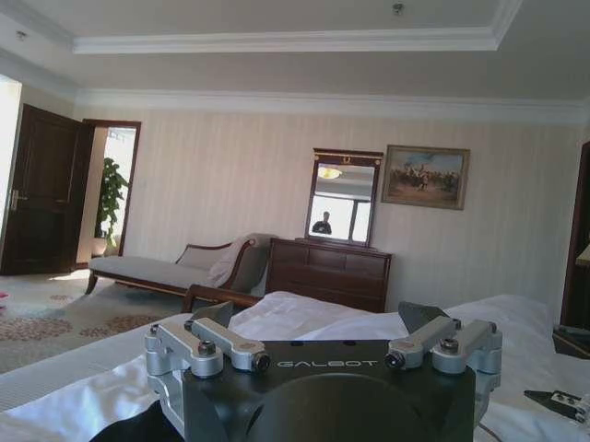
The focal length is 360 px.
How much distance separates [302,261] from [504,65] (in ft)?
7.74

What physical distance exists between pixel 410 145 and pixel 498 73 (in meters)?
1.00

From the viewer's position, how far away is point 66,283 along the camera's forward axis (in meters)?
4.18

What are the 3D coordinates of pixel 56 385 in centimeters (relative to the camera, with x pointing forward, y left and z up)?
(106.2, 70.3, -47.2)

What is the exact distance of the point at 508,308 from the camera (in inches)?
50.05

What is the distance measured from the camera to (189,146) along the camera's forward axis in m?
4.42

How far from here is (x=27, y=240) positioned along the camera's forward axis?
431.6 centimetres

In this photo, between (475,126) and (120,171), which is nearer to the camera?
(475,126)

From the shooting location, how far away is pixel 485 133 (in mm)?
3555

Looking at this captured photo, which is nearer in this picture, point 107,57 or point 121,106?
point 107,57

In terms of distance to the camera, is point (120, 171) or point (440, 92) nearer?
point (440, 92)

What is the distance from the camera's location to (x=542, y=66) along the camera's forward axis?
2821 mm

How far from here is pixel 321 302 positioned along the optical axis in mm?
1862

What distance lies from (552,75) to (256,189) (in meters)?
2.94

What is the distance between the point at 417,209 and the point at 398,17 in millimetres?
1789

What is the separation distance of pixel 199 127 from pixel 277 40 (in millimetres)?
1702

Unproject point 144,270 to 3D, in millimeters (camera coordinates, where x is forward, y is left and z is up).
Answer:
(3726, 1555, -461)

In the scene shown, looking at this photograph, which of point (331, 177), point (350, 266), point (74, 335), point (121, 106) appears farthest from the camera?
point (121, 106)

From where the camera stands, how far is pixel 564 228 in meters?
3.33

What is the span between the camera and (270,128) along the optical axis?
4162 millimetres

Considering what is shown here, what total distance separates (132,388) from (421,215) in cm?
337.3

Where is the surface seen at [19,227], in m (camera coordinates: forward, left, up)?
(4.231, 3.233, -0.029)

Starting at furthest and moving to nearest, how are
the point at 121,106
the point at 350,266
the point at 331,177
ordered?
the point at 121,106 → the point at 331,177 → the point at 350,266
